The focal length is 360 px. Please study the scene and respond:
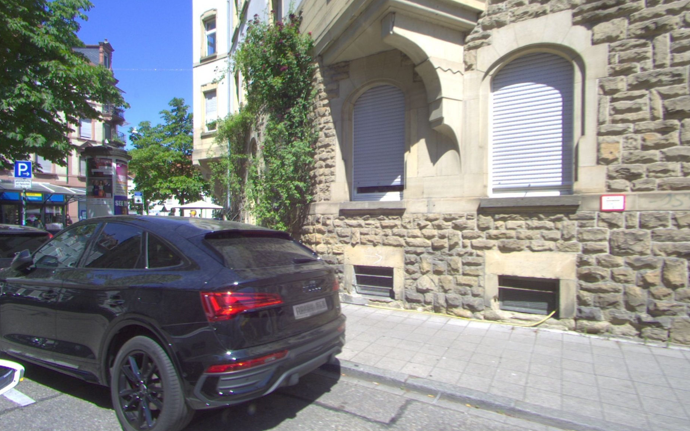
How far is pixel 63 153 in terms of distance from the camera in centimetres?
1052

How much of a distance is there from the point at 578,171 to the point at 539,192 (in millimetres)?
574

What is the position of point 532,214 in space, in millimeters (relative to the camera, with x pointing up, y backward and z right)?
(14, -5135, 2647)

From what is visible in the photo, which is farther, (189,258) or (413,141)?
(413,141)

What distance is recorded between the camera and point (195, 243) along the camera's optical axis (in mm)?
2792

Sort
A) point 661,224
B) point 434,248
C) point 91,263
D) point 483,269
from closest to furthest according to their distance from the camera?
1. point 91,263
2. point 661,224
3. point 483,269
4. point 434,248

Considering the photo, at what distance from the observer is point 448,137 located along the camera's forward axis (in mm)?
5818

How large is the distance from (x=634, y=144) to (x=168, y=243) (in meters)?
5.42

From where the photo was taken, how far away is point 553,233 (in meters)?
5.00

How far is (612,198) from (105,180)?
15.5 m

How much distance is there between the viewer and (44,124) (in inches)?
388

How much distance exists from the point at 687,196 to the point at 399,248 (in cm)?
369

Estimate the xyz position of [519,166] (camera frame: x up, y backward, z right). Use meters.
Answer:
(0.70, -5.45, 2.61)

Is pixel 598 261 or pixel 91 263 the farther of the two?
pixel 598 261

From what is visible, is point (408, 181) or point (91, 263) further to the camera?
point (408, 181)

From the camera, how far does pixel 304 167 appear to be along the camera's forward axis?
7.26 metres

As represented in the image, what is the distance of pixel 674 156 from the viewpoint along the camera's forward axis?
4.38m

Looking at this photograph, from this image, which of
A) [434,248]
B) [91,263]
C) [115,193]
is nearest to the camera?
[91,263]

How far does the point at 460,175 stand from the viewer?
5692 mm

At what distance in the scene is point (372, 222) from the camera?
21.0 feet

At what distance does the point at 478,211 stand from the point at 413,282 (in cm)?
151

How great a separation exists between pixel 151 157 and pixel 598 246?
25439 mm

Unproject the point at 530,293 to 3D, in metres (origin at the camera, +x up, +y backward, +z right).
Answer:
(-1.09, -5.28, 2.72)
